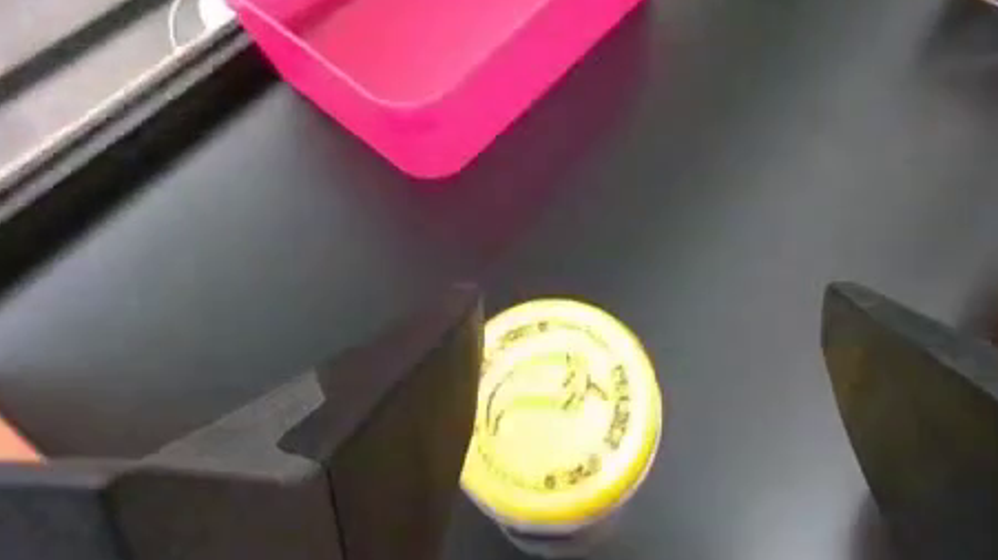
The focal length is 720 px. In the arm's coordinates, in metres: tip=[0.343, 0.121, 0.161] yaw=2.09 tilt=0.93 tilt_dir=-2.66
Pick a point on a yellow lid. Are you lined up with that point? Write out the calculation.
Yellow lid: at (563, 448)
Spot straight below the gripper: (625, 414)
Error right in the picture ≈ -0.013 m
Error up in the picture ≈ -0.007 m
Picture right, in the arm's axes = (cos(yaw), sin(yaw)) = (cos(2.09), sin(2.09)) = (-0.496, 0.868)
Picture up, in the arm's axes = (-sin(yaw), cos(yaw)) = (-0.868, -0.496)
Move = error right · picture right + error up · picture up = -0.013 · (-0.496, 0.868) + (-0.007) · (-0.868, -0.496) = (0.013, -0.008) m
New position = tip + move = (0.343, 0.121) + (0.013, -0.008) = (0.356, 0.113) m
Distance to move = √(0.013² + (-0.008)²) = 0.015 m
Lined up (within 0.02 m)? 0.015 < 0.02, so yes
